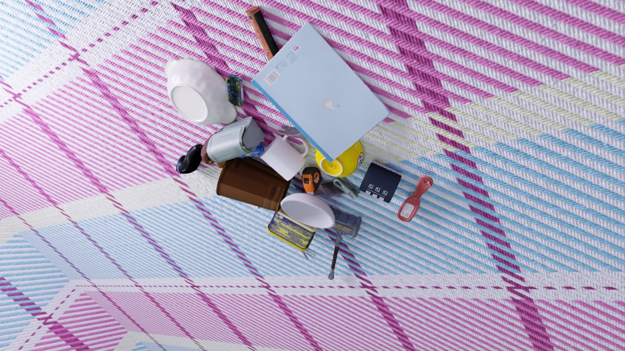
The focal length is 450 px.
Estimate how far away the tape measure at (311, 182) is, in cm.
114.5
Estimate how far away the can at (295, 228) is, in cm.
128.9
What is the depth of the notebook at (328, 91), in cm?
94.8
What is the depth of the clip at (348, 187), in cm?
113.4
